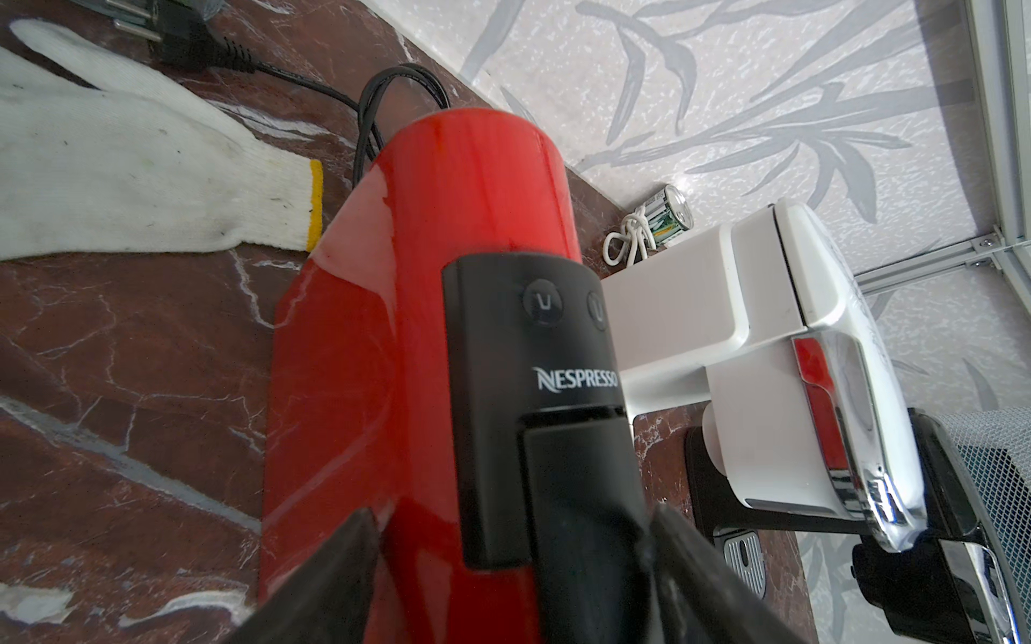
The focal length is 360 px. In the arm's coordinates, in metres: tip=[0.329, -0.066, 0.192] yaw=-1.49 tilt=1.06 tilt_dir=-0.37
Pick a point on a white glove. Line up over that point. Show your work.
White glove: at (130, 168)
Spot straight below the gripper: (513, 524)
Error right in the picture ~ -0.144 m
Error up in the picture ~ 0.166 m
Picture right, in the arm's axes = (cos(yaw), sin(yaw)) = (cos(-1.49), sin(-1.49)) = (0.081, -0.997)
Picture up, in the arm's axes = (-sin(yaw), cos(yaw)) = (0.997, 0.081)
Move = error right * picture right + error up * picture up = -0.144 * (0.081, -0.997) + 0.166 * (0.997, 0.081) = (0.154, 0.157) m
New position = tip + move = (0.329, -0.066) + (0.154, 0.157) = (0.483, 0.091) m
Distance to move = sqrt(0.154**2 + 0.157**2) = 0.220 m
Lined up before the move (within 0.02 m)? 0.220 >= 0.02, so no
